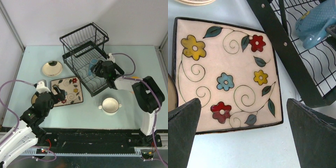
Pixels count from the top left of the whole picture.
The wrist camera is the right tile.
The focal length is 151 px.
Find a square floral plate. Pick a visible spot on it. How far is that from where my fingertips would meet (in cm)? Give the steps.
Where the fingertips would meet: pixel (242, 102), depth ~ 14.9 cm
Square floral plate: pixel (228, 73), depth ~ 29.8 cm
Forward = object depth - fingertip depth = 29.8 - 14.9 = 14.9 cm
Right of the fingertips ~ -3.0 cm
Down from the fingertips ~ -3.9 cm
Total distance = sqrt(forward**2 + right**2 + down**2) = sqrt(14.9**2 + (-3.0)**2 + (-3.9)**2) = 15.7 cm
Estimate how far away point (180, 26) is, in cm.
27.3
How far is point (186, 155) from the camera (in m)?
0.116
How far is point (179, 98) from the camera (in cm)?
24.2
